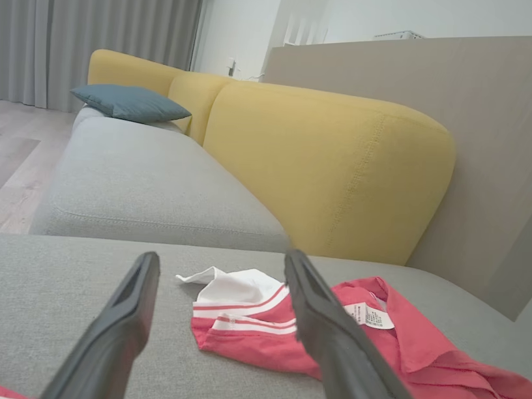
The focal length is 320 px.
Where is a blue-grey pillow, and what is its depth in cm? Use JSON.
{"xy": [133, 103], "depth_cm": 158.5}
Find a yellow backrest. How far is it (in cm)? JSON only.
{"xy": [339, 158], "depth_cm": 70.5}
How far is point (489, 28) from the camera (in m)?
0.96
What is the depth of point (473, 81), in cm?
74.8
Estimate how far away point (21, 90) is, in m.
3.08
